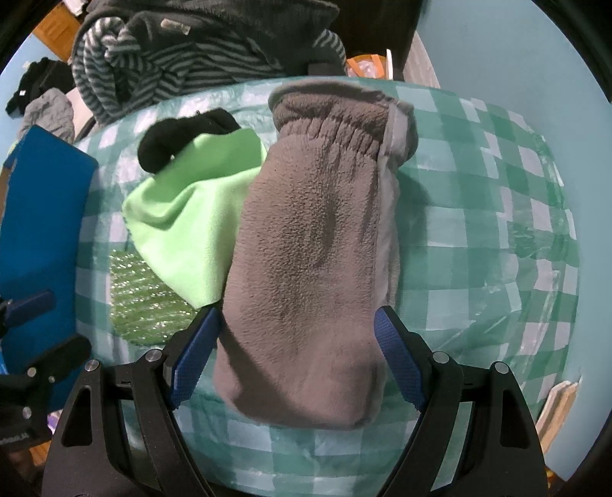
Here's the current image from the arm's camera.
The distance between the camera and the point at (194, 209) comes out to 0.121 m.
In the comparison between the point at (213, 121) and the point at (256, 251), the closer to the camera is the point at (256, 251).
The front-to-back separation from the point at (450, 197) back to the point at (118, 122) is 0.056 m.
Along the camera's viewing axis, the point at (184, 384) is 0.067 m out.
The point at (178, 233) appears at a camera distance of 0.127 m.
